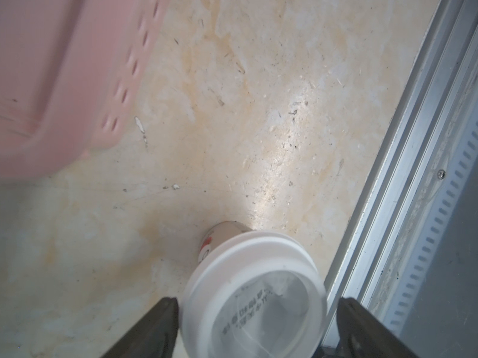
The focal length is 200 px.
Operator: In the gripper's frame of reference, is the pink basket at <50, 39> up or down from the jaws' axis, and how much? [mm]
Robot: Go 105 millimetres up.
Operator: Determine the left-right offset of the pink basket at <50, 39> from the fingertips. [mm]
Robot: Something like 106 millimetres left.
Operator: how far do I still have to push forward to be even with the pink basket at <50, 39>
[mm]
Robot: Around 66 millimetres to go.
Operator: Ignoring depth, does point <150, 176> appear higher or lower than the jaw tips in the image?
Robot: In the image, point <150, 176> appears higher than the jaw tips.
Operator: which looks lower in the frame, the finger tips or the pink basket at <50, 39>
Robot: The finger tips are lower in the frame.
